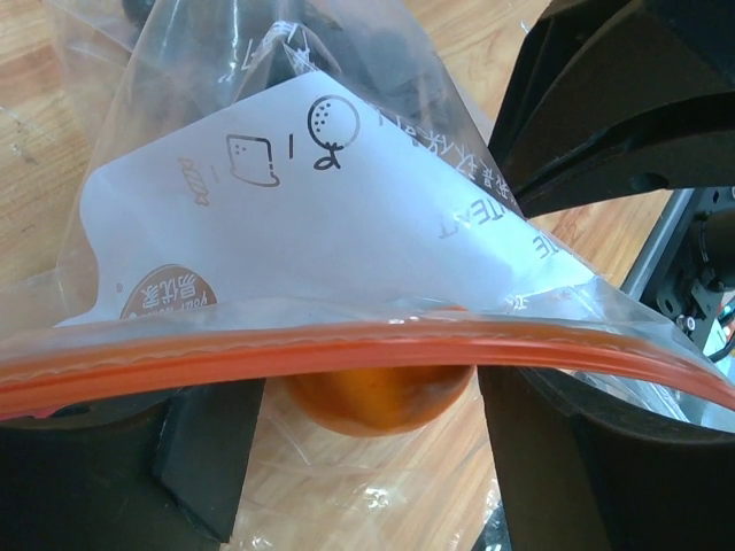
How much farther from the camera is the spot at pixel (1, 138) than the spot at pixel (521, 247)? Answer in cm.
4.8 centimeters
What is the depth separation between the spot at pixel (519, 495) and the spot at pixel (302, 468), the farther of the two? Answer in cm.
7.5 centimeters
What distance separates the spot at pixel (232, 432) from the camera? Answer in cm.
11.2 centimeters
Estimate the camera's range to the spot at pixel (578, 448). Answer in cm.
7.5 centimeters
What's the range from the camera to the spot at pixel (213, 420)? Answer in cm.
9.8 centimeters
